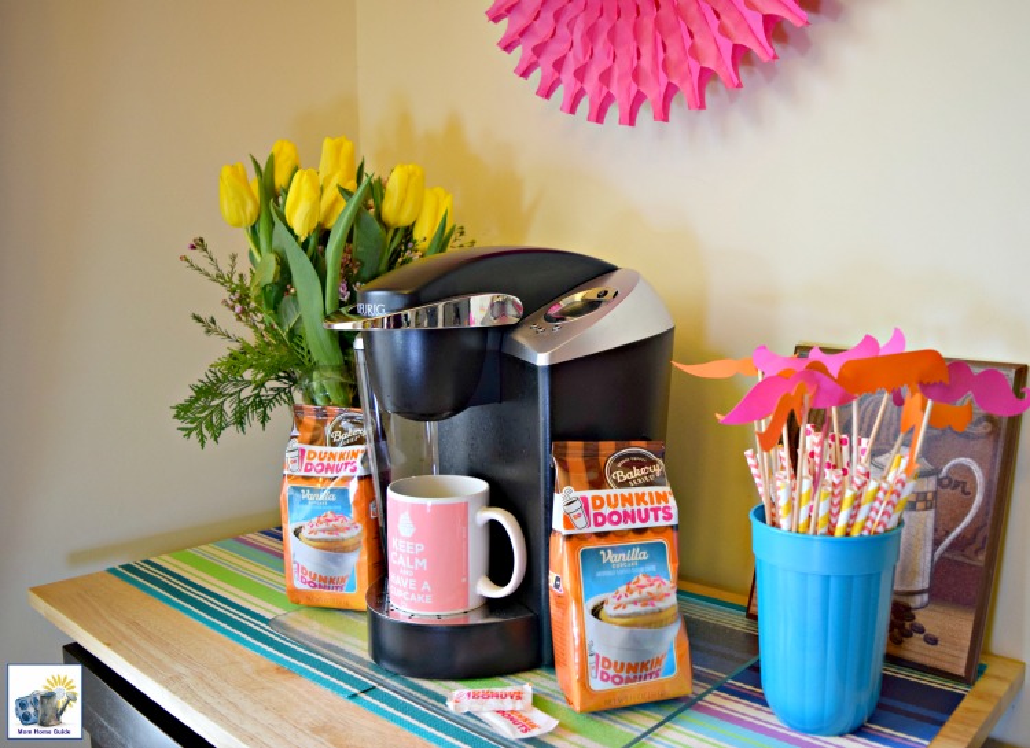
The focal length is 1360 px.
Need depth of the yellow tulip bouquet from the camera. Roughly is fine. Answer in a sentence.
It's roughly 1.12 m from the lens.

Need depth of the coffee maker lid located at (478, 277) from the camera. Roughly is fine. Answer in a sentence.
It's roughly 0.98 m from the lens.

Need depth of the bag of dunkin donuts coffee located at (615, 578) from the camera. Roughly is fine. Answer in a sentence.
It's roughly 0.95 m from the lens.

Need depth of the point at (835, 513) from the camera. Roughly is fine. Answer in a sentence.
It's roughly 0.91 m from the lens.

Need depth of the striped table runner from the camera. Roughly is fine. Answer in a sentence.
It's roughly 0.95 m from the lens.

Need depth of the black plastic coffee maker housing from the camera. Roughly is fine. Answer in a sentence.
It's roughly 1.02 m from the lens.

Estimate depth: the point at (393, 223). Roughly is fine. Answer in a sentence.
That's 1.18 m.

